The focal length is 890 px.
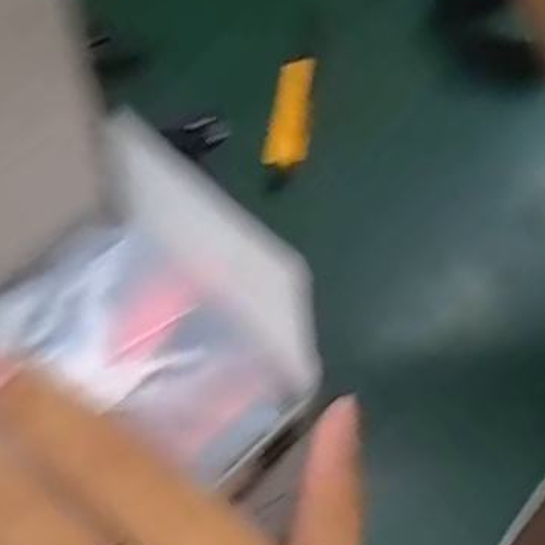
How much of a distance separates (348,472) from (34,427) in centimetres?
8.8

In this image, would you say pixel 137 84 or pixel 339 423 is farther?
pixel 137 84

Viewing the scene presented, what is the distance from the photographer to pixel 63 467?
21.6 cm

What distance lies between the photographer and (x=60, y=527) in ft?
0.686

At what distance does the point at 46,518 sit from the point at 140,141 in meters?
0.097

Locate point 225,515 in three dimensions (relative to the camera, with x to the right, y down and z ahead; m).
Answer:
(-0.012, 0.061, 0.219)

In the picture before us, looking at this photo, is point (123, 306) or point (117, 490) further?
point (123, 306)

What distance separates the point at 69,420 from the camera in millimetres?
224

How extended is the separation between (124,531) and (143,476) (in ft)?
0.047

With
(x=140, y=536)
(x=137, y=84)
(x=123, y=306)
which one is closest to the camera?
(x=140, y=536)

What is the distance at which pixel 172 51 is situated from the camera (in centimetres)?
50.6

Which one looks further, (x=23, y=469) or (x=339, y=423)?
(x=339, y=423)

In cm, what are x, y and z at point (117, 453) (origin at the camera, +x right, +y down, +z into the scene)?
(-3.9, 4.5, 21.9)

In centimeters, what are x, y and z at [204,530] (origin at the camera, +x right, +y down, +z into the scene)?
(-1.6, 6.2, 21.3)

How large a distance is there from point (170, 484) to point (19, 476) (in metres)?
0.037

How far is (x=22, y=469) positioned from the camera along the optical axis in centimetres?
21.6

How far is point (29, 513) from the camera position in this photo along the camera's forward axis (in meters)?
0.211

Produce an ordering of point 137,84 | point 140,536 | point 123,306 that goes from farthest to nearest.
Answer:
1. point 137,84
2. point 123,306
3. point 140,536

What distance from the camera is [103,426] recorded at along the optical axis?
0.223m

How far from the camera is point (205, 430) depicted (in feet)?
0.784

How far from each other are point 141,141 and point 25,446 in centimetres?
8.2

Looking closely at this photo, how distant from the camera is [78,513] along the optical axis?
0.210m
